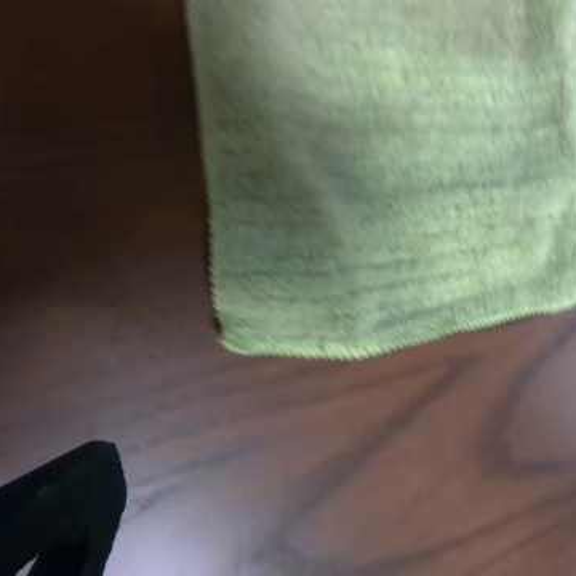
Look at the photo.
The side of the gripper that the green cloth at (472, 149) is on is the right.
Aligning the fingers with the green cloth, as seen in the wrist camera, takes a vertical move of 3.3 centimeters up.
Counting only the direction the gripper points, the green cloth is ahead of the jaw tips by 13.0 centimeters.
